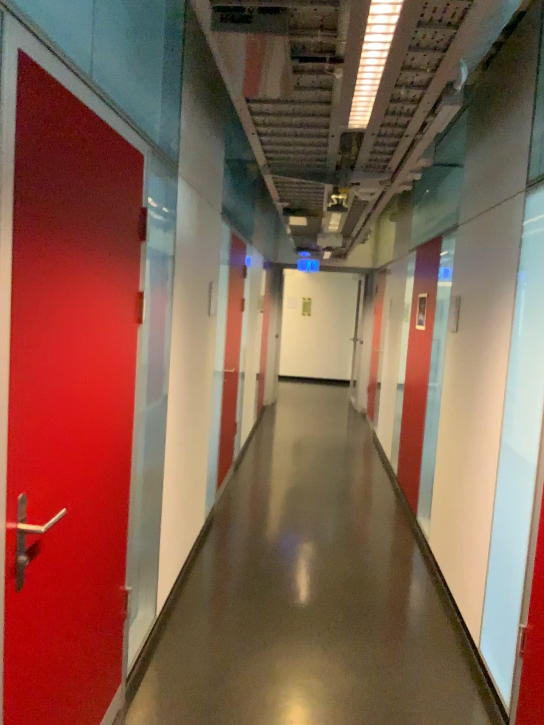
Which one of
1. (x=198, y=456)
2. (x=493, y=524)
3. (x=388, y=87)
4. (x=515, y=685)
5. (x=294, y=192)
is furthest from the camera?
(x=294, y=192)

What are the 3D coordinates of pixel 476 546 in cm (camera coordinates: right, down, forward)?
(96, 90, 285)

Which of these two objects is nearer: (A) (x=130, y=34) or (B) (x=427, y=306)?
(A) (x=130, y=34)

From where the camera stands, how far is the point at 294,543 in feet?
13.2

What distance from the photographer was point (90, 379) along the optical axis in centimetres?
181

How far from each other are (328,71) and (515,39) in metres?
1.43

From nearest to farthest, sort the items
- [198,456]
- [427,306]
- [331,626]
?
[331,626], [198,456], [427,306]

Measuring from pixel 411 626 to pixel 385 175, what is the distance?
2329 millimetres

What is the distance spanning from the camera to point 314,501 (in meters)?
4.87

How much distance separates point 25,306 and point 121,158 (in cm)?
79

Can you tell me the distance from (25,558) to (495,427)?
1995 millimetres

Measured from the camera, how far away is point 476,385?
9.99 feet

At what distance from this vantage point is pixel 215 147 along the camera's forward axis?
10.9 feet

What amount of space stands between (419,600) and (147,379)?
1951mm

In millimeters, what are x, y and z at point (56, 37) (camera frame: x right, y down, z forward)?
(-819, -1215, 2328)

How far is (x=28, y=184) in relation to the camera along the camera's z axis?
131 cm

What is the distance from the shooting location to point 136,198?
2125mm

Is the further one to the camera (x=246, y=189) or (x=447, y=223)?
(x=246, y=189)

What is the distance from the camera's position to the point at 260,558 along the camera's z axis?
3.79 m

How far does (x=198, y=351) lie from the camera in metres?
3.54

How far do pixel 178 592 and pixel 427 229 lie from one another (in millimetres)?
3067

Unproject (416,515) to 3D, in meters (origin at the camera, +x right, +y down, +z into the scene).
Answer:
(1.08, 1.19, 4.50)
